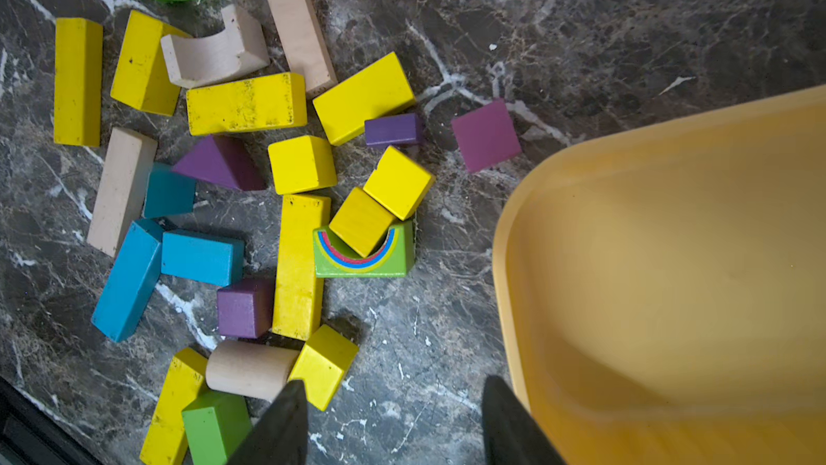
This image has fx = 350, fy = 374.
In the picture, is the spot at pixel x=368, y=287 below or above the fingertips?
above
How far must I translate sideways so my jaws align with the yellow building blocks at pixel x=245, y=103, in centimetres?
left: 9.8 centimetres
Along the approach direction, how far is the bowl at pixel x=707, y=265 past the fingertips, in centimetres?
~9.4 centimetres
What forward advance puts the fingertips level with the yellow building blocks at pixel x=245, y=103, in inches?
~6.6 inches
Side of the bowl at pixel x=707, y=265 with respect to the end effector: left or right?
right
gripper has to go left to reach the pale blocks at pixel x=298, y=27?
yes
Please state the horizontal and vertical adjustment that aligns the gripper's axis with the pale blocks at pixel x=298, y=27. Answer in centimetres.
left: 6.3 centimetres; up: 7.7 centimetres
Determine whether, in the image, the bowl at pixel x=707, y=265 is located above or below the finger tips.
above
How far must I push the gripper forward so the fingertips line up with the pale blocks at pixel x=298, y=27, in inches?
~7.3 inches
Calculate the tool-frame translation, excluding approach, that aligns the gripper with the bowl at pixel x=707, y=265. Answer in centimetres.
right: 17.0 centimetres; down: 2.9 centimetres
